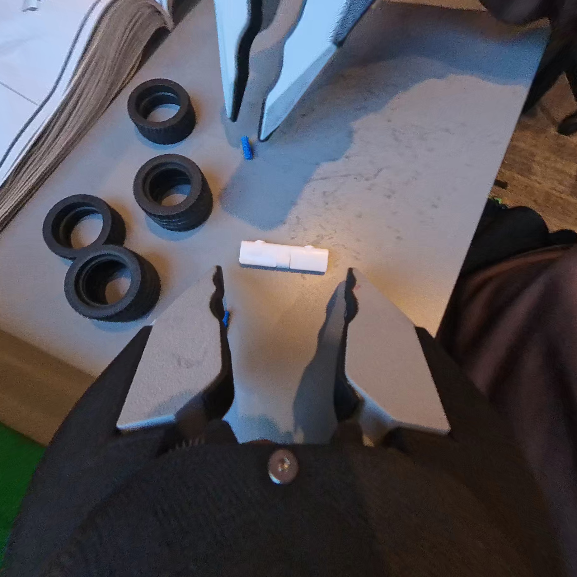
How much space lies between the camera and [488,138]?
0.190 metres

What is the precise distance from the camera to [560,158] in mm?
989

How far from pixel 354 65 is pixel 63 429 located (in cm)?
27.4

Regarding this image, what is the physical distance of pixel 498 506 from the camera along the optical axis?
0.157 feet

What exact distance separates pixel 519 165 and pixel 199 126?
128.2 centimetres

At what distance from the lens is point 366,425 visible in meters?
0.068

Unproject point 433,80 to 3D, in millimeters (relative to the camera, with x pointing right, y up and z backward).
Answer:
(113, 161, -200)

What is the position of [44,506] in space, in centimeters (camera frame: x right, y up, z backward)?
(-4.6, -4.2, -4.6)

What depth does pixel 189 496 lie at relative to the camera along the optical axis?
0.045m

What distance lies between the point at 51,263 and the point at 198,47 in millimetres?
197

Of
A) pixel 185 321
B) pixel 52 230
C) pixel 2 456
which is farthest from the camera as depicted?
pixel 52 230

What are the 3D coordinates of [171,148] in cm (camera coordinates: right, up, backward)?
(-8.5, 10.0, -18.1)

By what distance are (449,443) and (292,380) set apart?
10.1cm

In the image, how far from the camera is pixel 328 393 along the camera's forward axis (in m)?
0.149

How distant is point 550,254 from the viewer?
24.1 cm

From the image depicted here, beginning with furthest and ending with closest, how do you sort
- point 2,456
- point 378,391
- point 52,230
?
point 52,230, point 2,456, point 378,391

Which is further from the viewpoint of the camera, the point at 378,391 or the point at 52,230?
the point at 52,230

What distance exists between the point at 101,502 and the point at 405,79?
0.929 ft

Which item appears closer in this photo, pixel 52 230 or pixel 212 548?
pixel 212 548

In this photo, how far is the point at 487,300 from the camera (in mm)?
204

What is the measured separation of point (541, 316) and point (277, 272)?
16.9 centimetres

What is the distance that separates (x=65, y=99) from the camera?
162mm

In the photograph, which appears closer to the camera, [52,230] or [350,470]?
[350,470]
